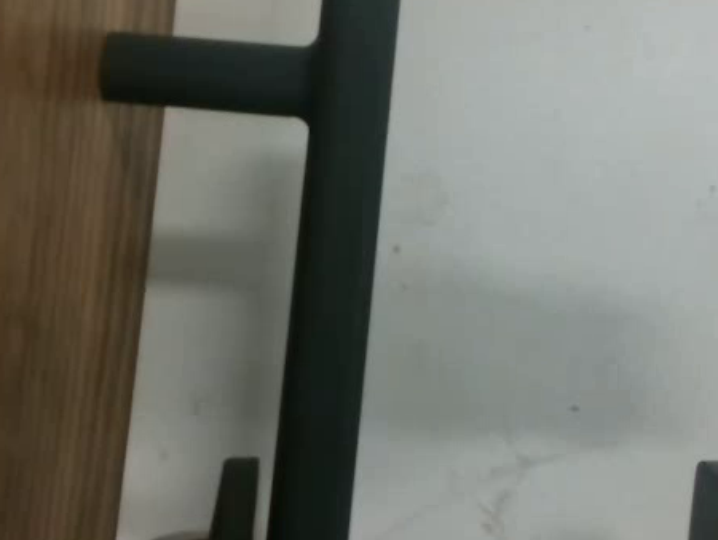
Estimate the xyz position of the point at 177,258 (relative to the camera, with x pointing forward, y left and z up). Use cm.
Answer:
(25.4, 4.8, 0.3)

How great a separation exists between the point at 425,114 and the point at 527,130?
27 millimetres

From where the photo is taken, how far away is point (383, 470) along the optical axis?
0.246 metres

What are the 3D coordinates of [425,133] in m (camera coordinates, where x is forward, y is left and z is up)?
(0.258, -0.017, 0.036)

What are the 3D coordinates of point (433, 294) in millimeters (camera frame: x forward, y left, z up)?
(252, -19, -6)

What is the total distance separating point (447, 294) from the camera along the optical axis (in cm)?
25.2

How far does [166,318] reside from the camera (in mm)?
251

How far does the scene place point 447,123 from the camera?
258mm

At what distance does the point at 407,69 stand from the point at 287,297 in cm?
6.9

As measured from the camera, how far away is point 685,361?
0.817 ft

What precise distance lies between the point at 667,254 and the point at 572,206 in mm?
27

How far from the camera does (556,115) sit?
25.8cm

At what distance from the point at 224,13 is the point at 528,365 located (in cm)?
12.4

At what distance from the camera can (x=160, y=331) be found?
0.251 metres

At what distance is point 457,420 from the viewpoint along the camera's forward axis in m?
0.248

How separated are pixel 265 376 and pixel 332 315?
4.14 inches

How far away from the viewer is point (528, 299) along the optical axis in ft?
0.825
